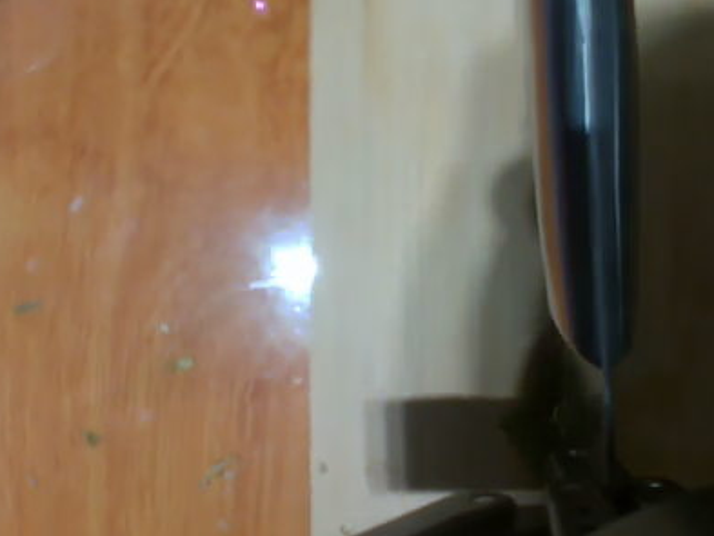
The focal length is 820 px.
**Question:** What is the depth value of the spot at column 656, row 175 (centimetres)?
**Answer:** Roughly 24.9 centimetres.

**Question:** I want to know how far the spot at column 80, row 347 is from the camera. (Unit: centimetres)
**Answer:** I'd say 27.8 centimetres.

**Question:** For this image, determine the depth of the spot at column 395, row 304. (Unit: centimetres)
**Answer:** Approximately 25.6 centimetres.

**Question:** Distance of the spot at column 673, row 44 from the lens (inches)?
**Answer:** Roughly 9.8 inches from the viewpoint.

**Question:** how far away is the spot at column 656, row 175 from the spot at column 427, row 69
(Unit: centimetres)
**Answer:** Somewhere around 7.8 centimetres.

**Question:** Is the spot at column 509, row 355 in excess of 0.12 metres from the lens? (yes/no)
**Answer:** yes

